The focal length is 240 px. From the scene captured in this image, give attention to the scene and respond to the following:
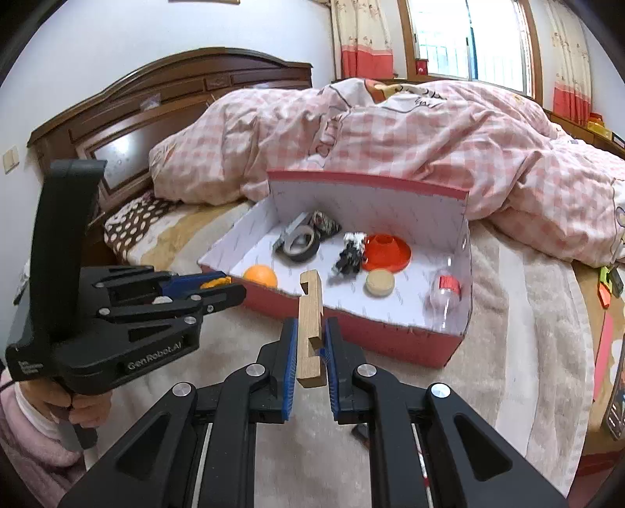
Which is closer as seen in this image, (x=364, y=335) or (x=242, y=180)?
(x=364, y=335)

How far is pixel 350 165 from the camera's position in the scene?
36.5 cm

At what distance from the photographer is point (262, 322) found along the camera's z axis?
24.8 cm

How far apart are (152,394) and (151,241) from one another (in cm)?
39.8

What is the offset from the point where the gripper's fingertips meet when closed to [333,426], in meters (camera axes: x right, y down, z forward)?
(0.016, 0.095, 0.031)

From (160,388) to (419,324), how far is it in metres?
0.277

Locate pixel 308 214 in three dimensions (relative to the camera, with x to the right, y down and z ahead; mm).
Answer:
(-5, -69, 341)

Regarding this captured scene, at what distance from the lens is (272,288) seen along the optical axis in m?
0.209

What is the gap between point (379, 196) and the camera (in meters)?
0.282

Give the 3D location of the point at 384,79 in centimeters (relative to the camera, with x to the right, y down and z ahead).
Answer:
(74.0, -188.7, 187.4)

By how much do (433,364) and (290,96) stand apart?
0.541m

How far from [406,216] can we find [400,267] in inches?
2.62

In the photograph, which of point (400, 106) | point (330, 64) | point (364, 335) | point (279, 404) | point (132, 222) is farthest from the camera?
point (330, 64)

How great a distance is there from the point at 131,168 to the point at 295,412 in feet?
3.393

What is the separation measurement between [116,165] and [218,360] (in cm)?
94.5

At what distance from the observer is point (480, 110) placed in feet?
0.838

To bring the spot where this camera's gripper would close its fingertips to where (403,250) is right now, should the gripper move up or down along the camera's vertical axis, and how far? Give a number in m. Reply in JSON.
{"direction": "up", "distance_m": 0.052}

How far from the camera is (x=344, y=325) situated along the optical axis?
193 mm

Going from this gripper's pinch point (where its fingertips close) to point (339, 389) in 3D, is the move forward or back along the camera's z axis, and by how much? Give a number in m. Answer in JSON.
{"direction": "back", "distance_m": 0.056}

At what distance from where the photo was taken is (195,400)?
6.4cm

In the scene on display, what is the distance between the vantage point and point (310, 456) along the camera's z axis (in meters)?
0.142

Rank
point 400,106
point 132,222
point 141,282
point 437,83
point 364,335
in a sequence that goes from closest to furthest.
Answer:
1. point 141,282
2. point 364,335
3. point 400,106
4. point 437,83
5. point 132,222

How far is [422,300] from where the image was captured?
233mm

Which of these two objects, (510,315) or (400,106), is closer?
(510,315)

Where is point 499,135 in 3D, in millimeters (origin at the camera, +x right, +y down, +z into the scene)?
(282, -192, 241)

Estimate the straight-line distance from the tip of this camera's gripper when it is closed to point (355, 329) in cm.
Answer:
7.1

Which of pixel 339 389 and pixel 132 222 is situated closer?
pixel 339 389
